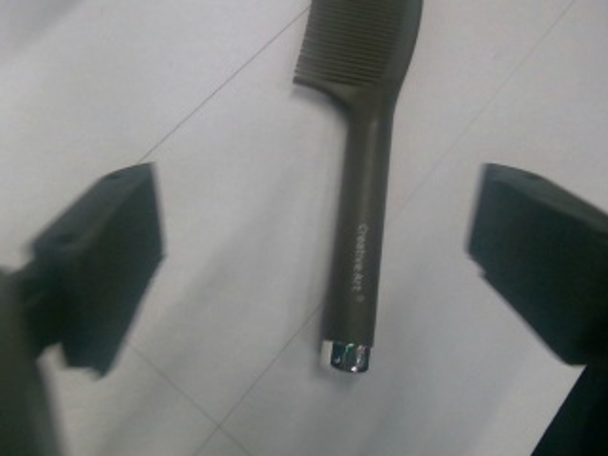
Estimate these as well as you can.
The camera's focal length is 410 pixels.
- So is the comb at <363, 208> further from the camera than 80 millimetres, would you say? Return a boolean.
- true
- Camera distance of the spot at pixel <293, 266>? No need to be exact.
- Around 168 millimetres.
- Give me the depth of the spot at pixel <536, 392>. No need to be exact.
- Roughly 179 millimetres from the viewpoint.
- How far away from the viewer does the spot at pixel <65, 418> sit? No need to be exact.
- The spot at pixel <65, 418> sits about 143 millimetres away.
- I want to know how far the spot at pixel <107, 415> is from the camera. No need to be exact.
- Around 146 millimetres.
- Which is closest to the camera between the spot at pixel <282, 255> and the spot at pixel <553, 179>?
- The spot at pixel <282, 255> is in front.
